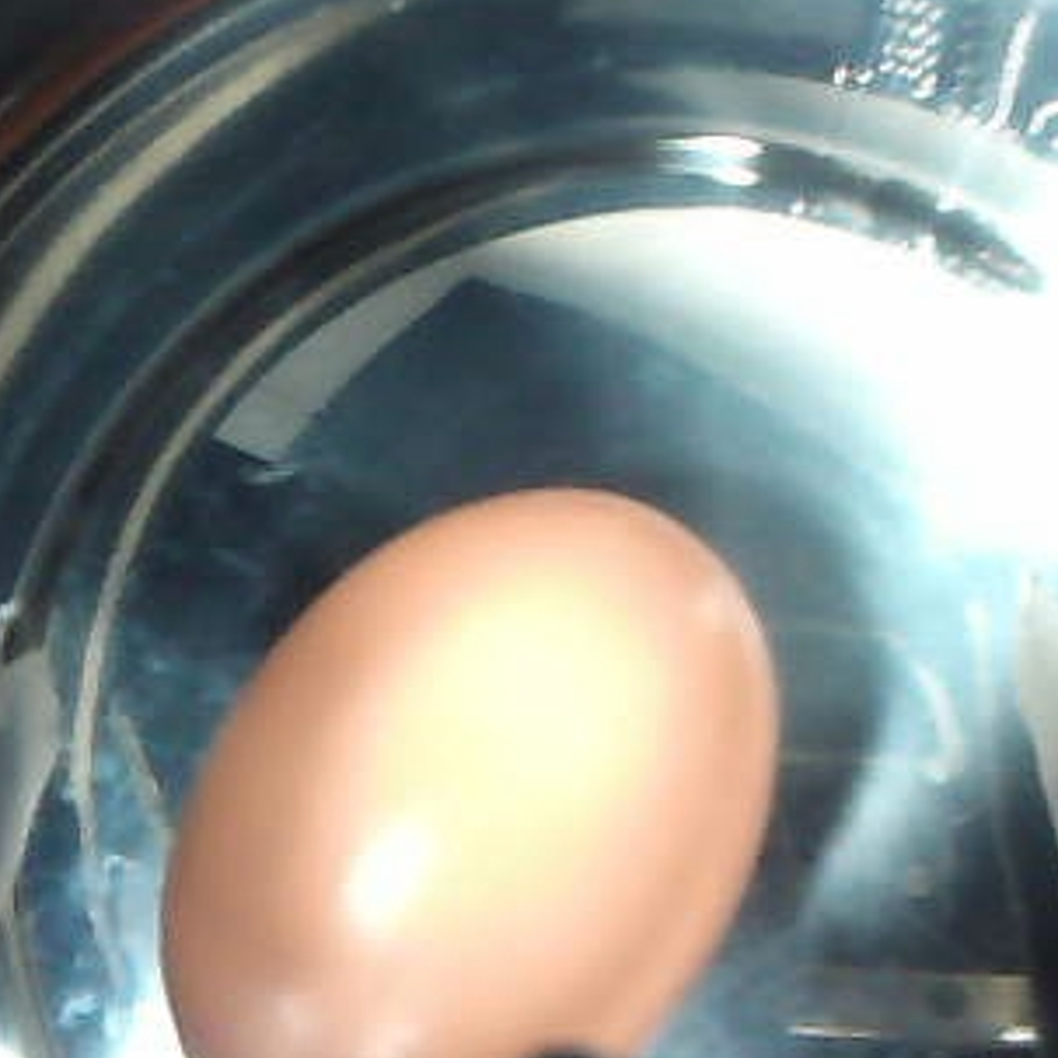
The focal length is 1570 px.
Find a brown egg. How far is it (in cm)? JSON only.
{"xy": [473, 822], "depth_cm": 11.0}
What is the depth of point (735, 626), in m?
0.123
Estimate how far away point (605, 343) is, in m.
0.181
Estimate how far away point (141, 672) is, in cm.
17.5
